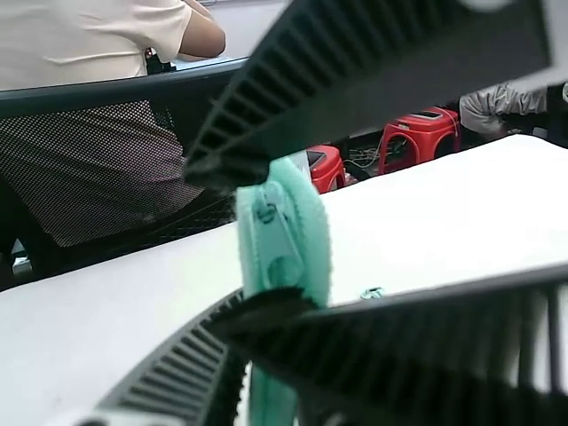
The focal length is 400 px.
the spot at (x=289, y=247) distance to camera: 10.7cm
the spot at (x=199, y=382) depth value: 9.1cm
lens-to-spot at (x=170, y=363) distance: 9.5cm
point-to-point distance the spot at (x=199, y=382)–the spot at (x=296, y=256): 3.8cm
